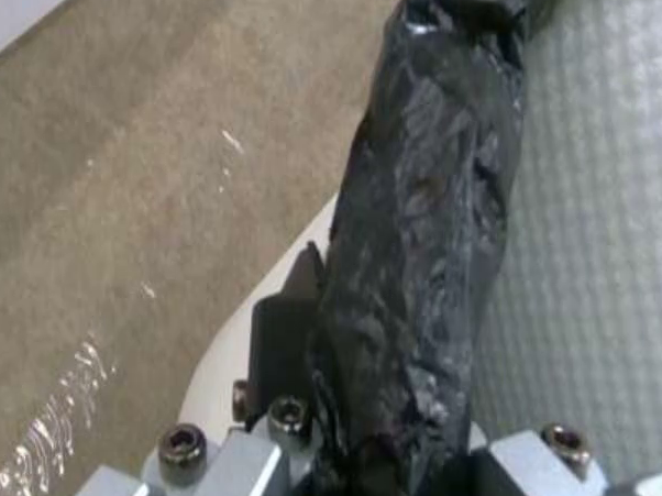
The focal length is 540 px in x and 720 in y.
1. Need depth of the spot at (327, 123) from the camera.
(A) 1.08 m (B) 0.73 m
(B) 0.73 m
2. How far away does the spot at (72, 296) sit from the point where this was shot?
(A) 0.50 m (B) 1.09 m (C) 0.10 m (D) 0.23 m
(A) 0.50 m
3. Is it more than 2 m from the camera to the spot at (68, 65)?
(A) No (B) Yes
(A) No
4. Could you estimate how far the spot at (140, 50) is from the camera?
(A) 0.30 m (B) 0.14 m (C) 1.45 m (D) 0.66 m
(D) 0.66 m
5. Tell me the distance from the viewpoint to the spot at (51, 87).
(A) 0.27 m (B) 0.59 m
(B) 0.59 m
